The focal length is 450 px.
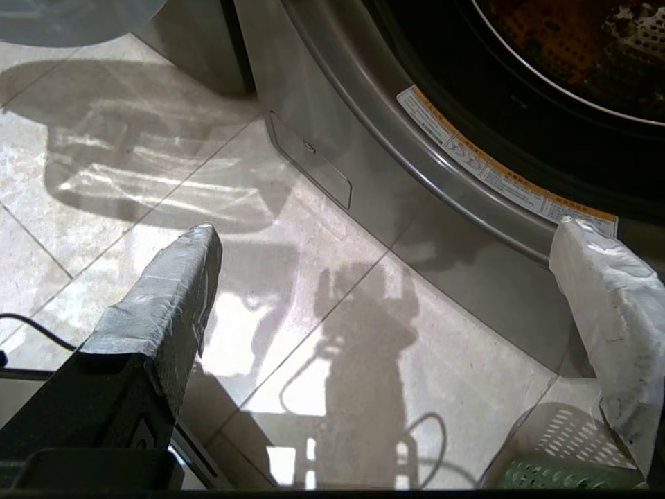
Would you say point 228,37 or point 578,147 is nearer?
point 578,147

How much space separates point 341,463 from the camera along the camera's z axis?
0.669 meters

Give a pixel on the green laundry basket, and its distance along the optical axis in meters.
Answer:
(564, 475), 0.481 meters

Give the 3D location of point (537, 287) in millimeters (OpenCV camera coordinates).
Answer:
(225, 41, 480)

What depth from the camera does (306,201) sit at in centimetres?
77.9

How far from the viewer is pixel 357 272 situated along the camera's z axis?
74.7 centimetres

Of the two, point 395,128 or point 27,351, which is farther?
point 27,351

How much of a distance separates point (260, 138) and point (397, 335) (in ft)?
1.381

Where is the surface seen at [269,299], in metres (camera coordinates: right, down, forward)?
(-0.103, 0.080, 0.734)

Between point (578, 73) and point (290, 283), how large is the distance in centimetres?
50.7

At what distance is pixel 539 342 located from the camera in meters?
0.619

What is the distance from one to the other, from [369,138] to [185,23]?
0.402 m

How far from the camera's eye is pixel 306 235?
762 millimetres

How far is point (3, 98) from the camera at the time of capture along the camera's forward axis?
0.822 metres

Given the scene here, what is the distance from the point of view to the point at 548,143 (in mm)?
391

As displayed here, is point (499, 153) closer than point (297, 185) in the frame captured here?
Yes

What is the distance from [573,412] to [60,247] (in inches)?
34.49

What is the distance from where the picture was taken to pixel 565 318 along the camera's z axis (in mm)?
501
